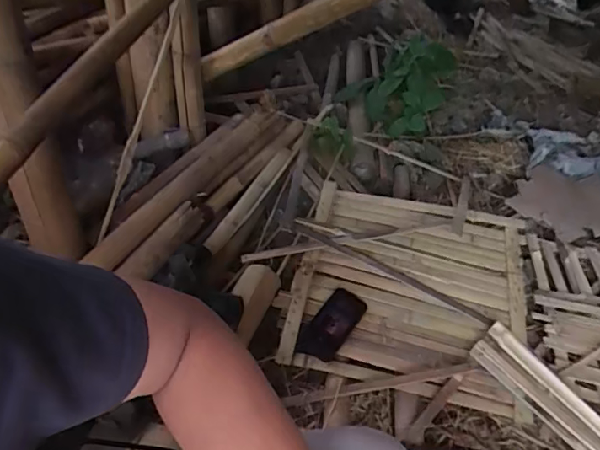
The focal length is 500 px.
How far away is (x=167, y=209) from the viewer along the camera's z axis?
1.166 metres

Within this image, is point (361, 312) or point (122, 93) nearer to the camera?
point (361, 312)

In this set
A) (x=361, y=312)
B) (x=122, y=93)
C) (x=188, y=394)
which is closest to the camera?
(x=188, y=394)

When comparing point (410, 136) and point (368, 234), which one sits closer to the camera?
point (368, 234)

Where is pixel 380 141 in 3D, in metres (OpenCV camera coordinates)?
(0.255, -0.263, 1.580)

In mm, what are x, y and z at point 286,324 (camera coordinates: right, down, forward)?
(-27, 210, 1046)

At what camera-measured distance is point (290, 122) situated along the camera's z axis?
4.866ft

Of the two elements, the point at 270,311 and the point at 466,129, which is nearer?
the point at 270,311

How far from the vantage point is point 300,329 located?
3.385 feet

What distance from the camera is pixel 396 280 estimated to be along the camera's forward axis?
113.2cm

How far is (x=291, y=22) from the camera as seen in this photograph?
3.875ft

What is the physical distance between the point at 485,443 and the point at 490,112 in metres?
1.401

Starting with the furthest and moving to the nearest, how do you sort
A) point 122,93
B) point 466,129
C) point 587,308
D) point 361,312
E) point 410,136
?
point 466,129 → point 410,136 → point 122,93 → point 587,308 → point 361,312

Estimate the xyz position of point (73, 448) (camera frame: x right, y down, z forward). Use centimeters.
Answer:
(-36.3, 35.9, 79.9)

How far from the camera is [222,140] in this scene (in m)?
1.367

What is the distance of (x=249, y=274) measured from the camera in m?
1.091

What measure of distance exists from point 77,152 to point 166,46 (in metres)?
0.358

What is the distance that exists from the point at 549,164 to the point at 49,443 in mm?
1543

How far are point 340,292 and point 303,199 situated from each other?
37.5 cm

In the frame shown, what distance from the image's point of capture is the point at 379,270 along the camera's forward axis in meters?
1.143

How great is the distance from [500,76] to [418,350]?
1.640 metres

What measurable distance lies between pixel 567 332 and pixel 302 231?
64.7 centimetres

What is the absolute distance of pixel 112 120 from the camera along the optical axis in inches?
52.23
